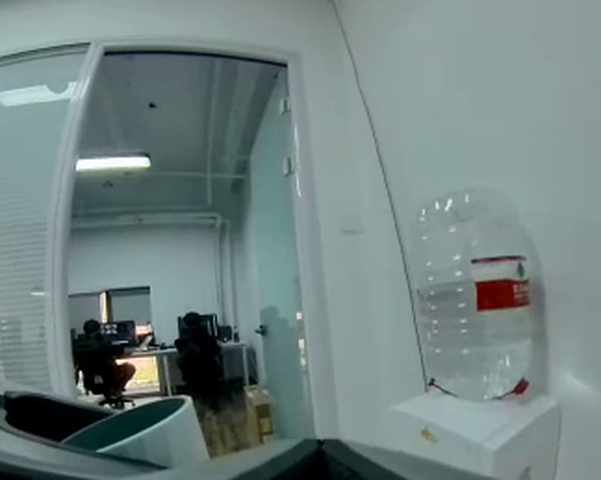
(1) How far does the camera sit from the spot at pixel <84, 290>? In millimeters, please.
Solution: roughly 3948 mm
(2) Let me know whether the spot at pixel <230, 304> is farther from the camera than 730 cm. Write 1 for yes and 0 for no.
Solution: 0
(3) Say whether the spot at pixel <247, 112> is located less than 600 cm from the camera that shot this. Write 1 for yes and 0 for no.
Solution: 1
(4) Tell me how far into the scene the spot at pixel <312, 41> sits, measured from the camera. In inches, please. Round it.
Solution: roughly 59 in
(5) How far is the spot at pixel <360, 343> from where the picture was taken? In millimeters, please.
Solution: roughly 1088 mm
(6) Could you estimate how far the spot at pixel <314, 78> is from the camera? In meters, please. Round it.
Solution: roughly 1.41 m
